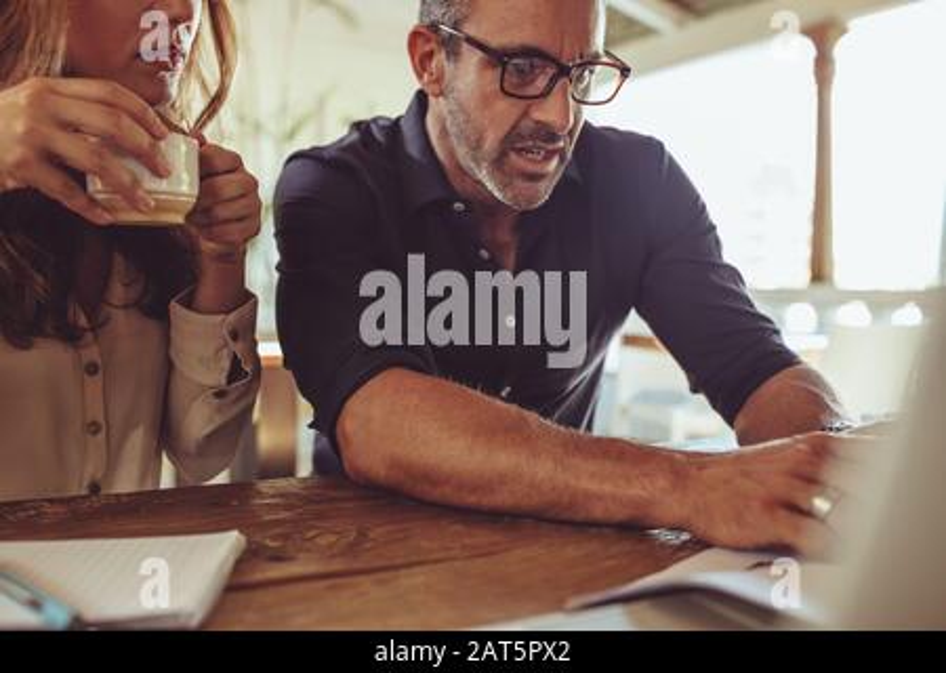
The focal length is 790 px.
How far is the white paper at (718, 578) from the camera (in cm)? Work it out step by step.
Endpoints: (573, 600), (824, 614)
True span ~ 18.8 cm
Span in pixels = sqrt((824 - 573)**2 + (614 - 600)**2) = 251 px
Distance = focal length * true span / span in pixels = 790 * 18.8 / 251 = 59.2 cm
